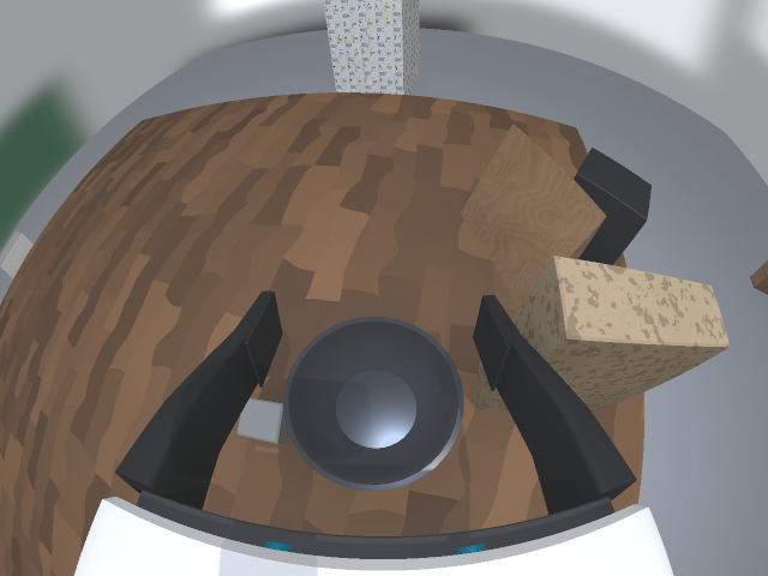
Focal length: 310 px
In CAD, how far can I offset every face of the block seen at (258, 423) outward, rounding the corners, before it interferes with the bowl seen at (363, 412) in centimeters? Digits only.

1.4

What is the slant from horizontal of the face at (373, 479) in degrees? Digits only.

70

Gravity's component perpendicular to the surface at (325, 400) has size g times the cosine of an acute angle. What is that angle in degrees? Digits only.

42

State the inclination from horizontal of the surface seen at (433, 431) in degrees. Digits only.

55

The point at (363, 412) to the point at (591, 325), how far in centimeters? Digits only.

13.5

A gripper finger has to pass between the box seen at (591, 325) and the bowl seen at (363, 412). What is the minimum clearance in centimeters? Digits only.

1.5

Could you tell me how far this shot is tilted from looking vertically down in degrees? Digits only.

32

